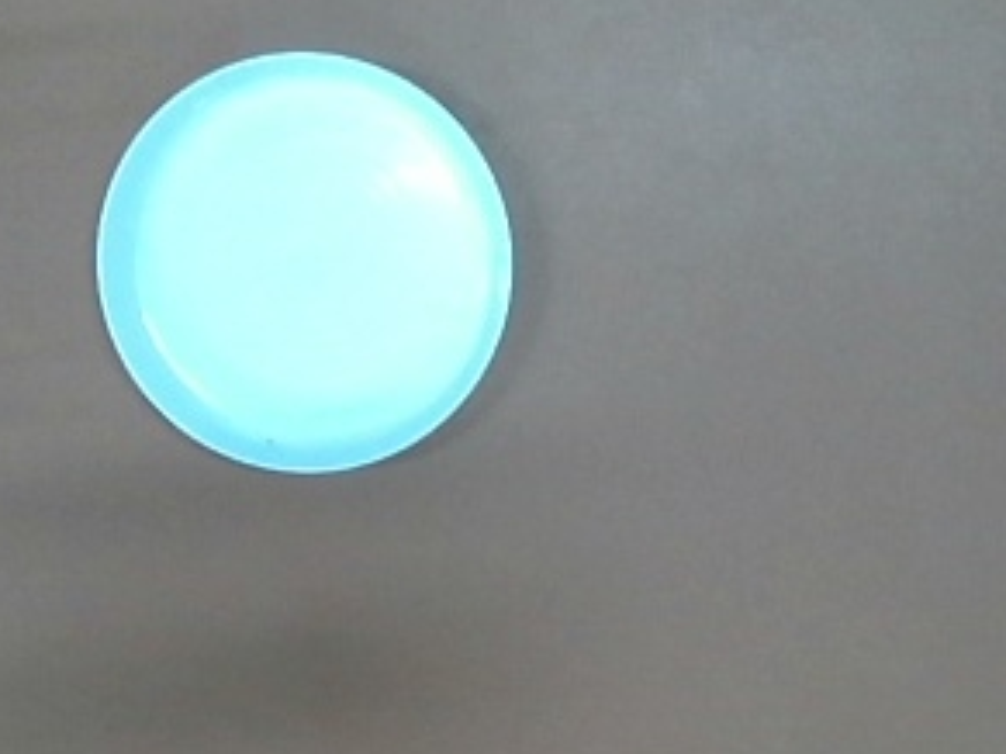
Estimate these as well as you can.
Quick one: is the light blue plate under 5.1 in wide?
(A) No (B) Yes
A
